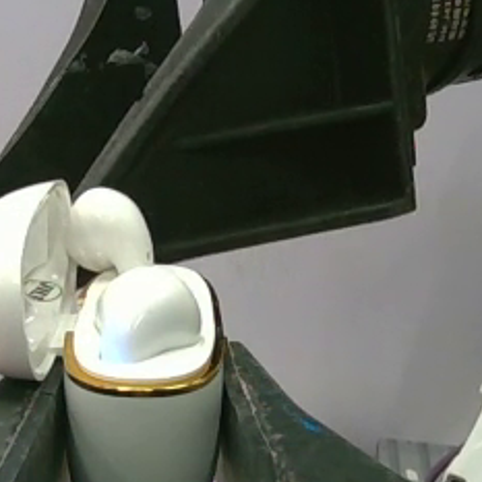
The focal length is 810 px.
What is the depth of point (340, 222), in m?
0.181
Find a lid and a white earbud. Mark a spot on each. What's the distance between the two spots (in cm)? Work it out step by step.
Lid: pixel (11, 274), depth ~ 11.2 cm
White earbud: pixel (108, 226), depth ~ 13.2 cm
Gap across the image ~ 1.4 cm
Depth gap = 13.2 - 11.2 = 2.0 cm
Straight-line distance = sqrt(gap across the image**2 + depth gap**2) = sqrt(1.4**2 + 2.0**2) = 2.4 cm
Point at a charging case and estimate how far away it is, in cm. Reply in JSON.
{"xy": [143, 418], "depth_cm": 10.5}
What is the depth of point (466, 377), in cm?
76.6
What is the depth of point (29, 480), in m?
0.092
